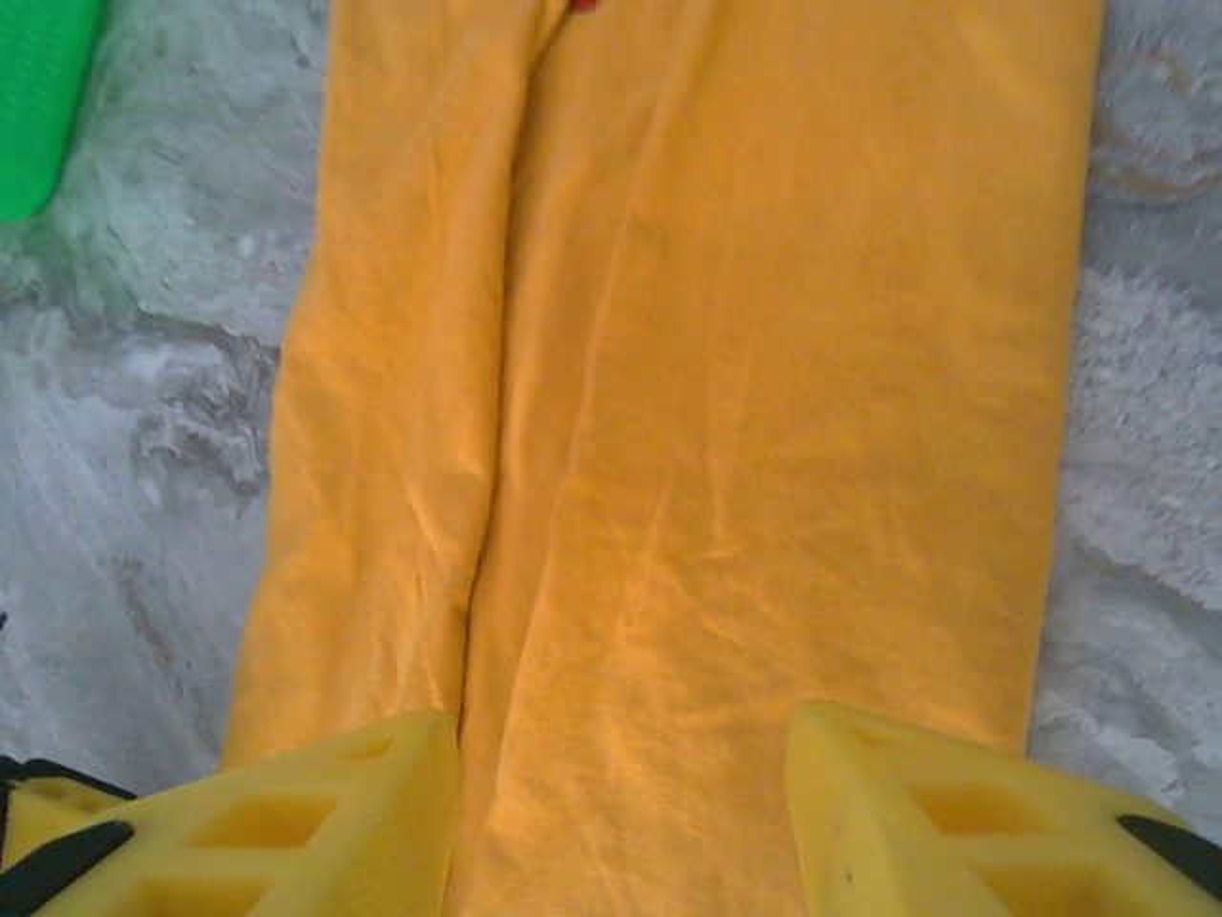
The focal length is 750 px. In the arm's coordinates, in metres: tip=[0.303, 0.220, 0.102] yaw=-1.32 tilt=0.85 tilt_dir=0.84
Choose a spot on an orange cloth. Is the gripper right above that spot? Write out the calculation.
Orange cloth: at (676, 354)
Where the gripper would land: (820, 695)
Offset right in the image ≈ -0.026 m
Offset up in the image ≈ 0.080 m
Image right, in the arm's axes = (cos(yaw), sin(yaw)) = (cos(-1.32), sin(-1.32)) = (0.248, -0.969)
Image up, in the arm's axes = (-sin(yaw), cos(yaw)) = (0.969, 0.248)
Move = offset right × image right + offset up × image up = -0.026 × (0.248, -0.969) + 0.080 × (0.969, 0.248) = (0.071, 0.045) m
Target = tip + move = (0.303, 0.220) + (0.071, 0.045) = (0.374, 0.265) m
Distance to move = √(0.071² + 0.045²) = 0.084 m
Lined up (within 0.02 m)? 0.084 ≥ 0.02, so no
